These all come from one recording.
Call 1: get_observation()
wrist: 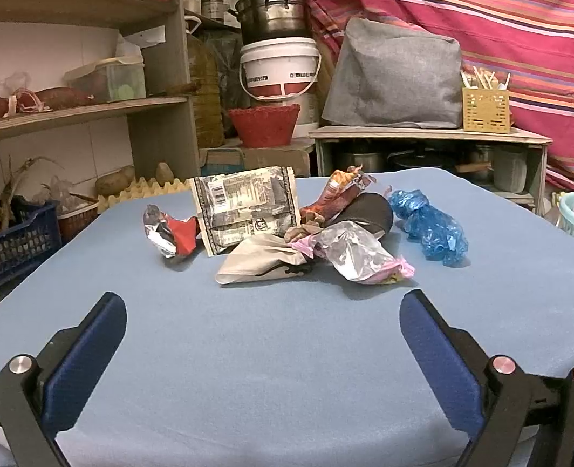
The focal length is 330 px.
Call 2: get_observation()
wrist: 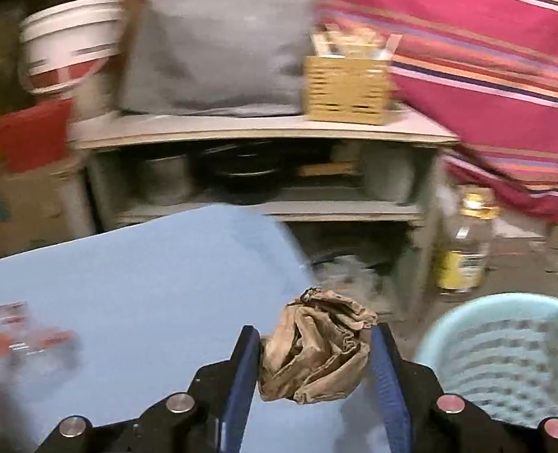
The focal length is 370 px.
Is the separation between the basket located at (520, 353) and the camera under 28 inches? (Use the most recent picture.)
yep
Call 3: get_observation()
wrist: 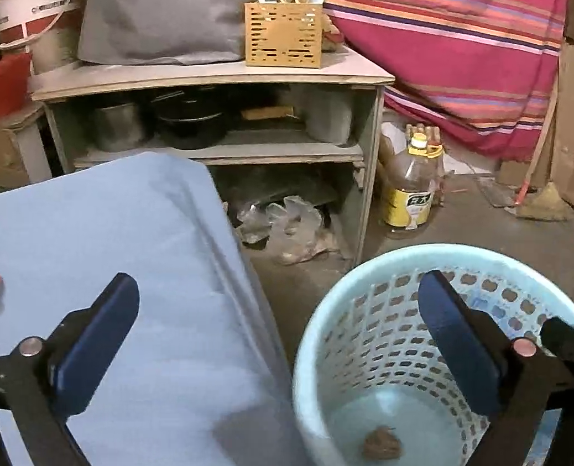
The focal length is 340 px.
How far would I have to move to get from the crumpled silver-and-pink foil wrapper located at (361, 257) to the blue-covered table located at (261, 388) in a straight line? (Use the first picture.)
5.4 inches
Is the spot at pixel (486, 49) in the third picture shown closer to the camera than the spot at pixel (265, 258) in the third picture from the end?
nope
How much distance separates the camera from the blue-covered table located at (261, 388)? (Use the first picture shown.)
7.8 inches
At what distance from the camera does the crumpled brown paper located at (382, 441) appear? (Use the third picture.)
12.4 inches
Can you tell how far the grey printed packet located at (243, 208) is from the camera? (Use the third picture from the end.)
15.4 inches
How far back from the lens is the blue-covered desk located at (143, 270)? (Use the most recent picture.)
10.8 inches
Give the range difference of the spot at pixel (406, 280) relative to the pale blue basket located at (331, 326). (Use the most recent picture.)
2.0 inches
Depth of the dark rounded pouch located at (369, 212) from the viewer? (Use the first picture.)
13.6 inches
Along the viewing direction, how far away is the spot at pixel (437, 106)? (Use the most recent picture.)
40.5 inches
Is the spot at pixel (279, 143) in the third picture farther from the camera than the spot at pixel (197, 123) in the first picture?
nope
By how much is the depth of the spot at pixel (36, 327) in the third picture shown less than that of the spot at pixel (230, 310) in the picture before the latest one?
3.8 inches
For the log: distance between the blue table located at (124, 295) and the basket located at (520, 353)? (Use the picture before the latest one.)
15.9 inches
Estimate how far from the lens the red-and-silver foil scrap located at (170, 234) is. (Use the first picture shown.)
14.0 inches
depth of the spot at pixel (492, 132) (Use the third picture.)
43.9 inches
